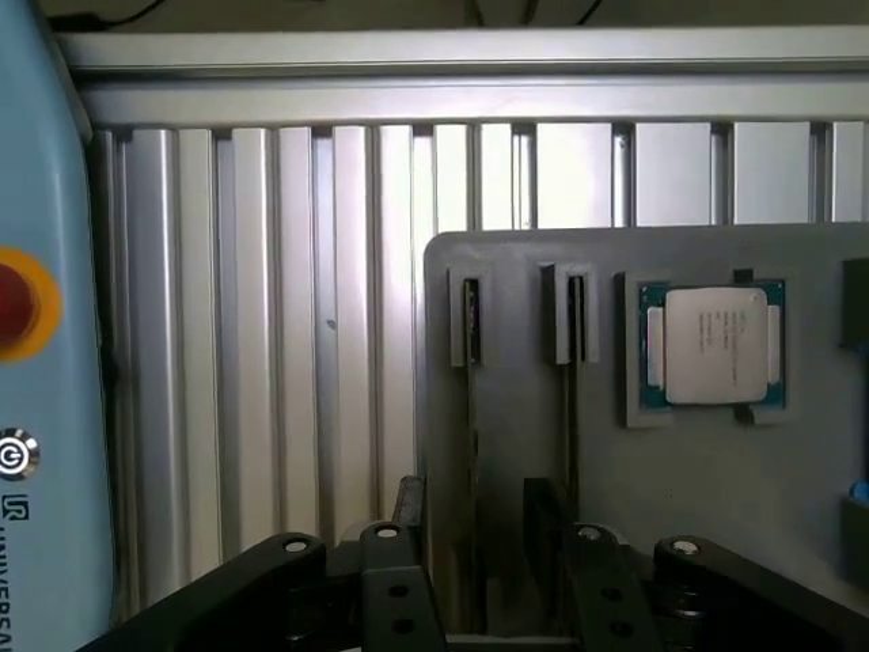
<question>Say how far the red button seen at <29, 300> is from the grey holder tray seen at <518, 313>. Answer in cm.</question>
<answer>approx. 16.5 cm</answer>
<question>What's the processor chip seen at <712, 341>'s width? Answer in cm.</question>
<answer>approx. 3.8 cm</answer>
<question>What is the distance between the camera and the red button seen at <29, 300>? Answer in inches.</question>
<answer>approx. 6.6 in</answer>
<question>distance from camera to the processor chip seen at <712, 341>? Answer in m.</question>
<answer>approx. 0.192 m</answer>
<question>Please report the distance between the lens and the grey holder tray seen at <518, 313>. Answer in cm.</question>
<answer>approx. 20.5 cm</answer>
